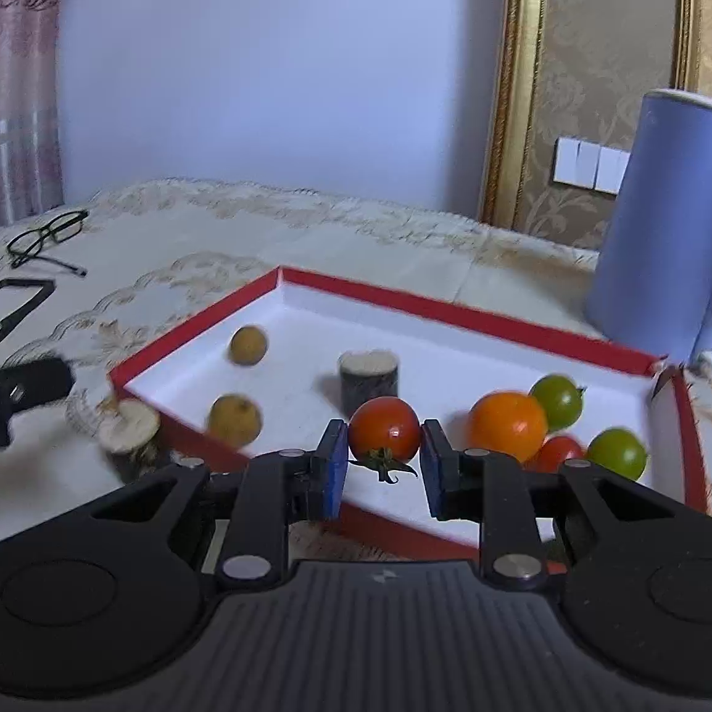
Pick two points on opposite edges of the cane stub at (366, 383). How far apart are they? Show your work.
Physical size ≈ 3.2 cm
Endpoints: (341, 385), (398, 381)
Size in the image = √((398 - 341)² + (385 - 381)²) = 57 px
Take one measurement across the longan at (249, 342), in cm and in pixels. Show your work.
Physical size ≈ 2.9 cm
Endpoints: (238, 365), (258, 326)
Size in the image = √((258 - 238)² + (365 - 326)²) = 44 px
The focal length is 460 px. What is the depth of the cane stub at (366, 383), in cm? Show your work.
Depth = focal length × physical size / size in the image = 460 × 3.2 / 57 = 25.8 cm
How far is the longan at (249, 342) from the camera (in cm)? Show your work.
Depth = focal length × physical size / size in the image = 460 × 2.9 / 44 = 30.3 cm
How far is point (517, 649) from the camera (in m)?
0.04
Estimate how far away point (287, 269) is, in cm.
37.2
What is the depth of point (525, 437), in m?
0.22
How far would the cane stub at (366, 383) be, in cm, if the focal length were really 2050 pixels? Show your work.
Depth = focal length × physical size / size in the image = 2050 × 3.2 / 57 = 115.1 cm
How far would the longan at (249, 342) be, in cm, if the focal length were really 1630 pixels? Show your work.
Depth = focal length × physical size / size in the image = 1630 × 2.9 / 44 = 107.4 cm
